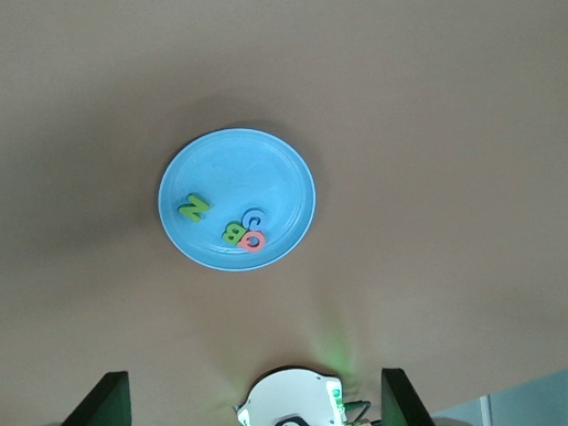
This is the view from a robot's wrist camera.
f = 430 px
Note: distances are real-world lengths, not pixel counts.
(1) Measure how far pixel 363,116 and pixel 162,290 are from each other.
Solution: Around 36.6 cm
(2) Quick one: pixel 441,56 nearer the lens than pixel 234,413? (Y/N)
Solution: Y
(3) Tell me how far into the scene pixel 363,116 sits, measured from the camera.
Solution: Around 54.3 cm
